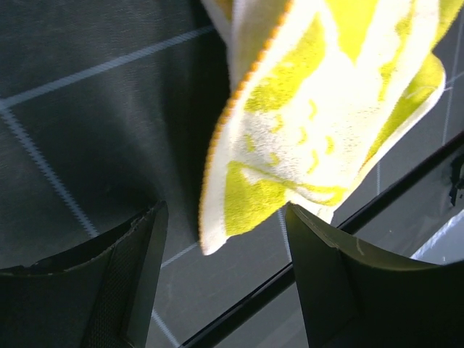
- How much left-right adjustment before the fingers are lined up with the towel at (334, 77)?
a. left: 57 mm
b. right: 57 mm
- b
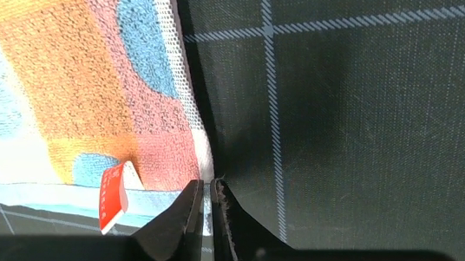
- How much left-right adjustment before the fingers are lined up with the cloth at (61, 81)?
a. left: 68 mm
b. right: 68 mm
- a
